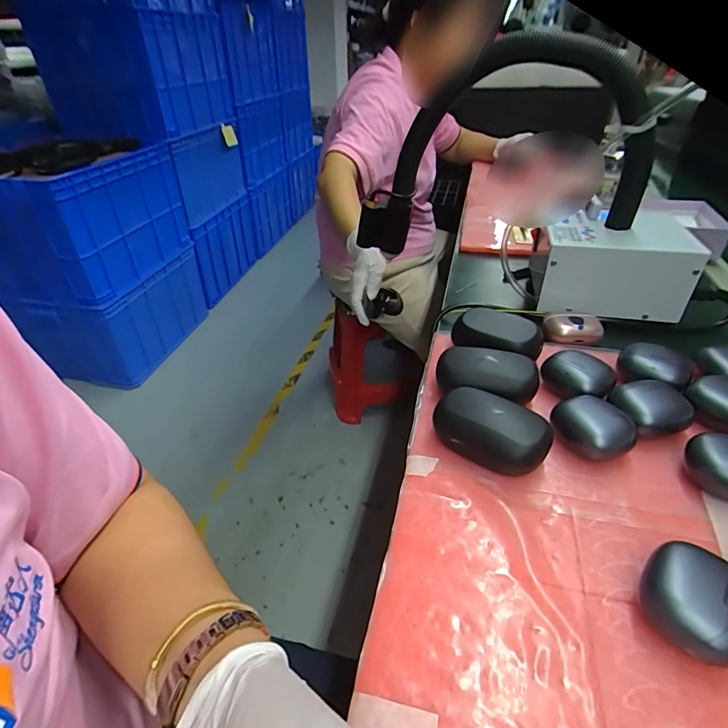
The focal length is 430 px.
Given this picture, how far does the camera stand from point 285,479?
1.225 m

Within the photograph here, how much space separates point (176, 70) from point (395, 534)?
183.7 cm

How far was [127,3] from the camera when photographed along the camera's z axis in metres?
1.330

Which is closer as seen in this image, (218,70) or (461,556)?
(461,556)

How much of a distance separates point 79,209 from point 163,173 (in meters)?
0.384

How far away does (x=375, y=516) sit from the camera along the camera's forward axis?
110.5cm

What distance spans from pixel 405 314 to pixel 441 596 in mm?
839

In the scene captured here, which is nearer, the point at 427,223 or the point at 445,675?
the point at 445,675

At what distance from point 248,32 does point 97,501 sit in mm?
2358

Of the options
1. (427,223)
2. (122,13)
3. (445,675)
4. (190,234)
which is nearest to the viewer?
(445,675)

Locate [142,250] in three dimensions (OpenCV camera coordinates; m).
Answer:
(-0.752, -0.386, 1.462)

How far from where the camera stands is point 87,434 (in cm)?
26.3

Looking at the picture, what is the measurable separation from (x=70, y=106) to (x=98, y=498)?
177.3cm

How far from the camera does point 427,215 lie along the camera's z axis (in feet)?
3.548

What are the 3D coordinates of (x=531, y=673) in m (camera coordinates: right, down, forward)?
(0.086, 0.159, 0.221)

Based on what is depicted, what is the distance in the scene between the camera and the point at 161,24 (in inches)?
56.75

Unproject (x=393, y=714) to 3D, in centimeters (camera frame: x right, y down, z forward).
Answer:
(1.4, 17.1, 21.0)

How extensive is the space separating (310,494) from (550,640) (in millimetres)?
993

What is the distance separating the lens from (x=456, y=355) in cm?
39.0

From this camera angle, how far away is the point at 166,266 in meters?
1.583

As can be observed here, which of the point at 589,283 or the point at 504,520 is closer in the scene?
the point at 504,520

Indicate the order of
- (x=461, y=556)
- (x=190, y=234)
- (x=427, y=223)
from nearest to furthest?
(x=461, y=556) < (x=427, y=223) < (x=190, y=234)

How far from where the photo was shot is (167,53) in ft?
4.895
